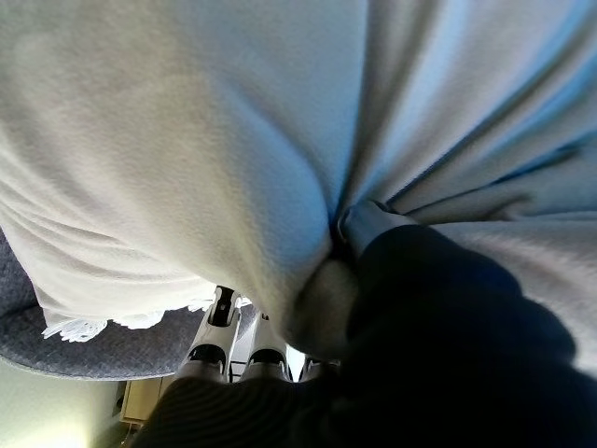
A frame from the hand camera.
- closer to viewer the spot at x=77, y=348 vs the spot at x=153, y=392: the spot at x=77, y=348
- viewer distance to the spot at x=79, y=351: 359 millimetres
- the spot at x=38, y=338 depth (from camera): 342 millimetres
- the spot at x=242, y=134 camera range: 87 millimetres
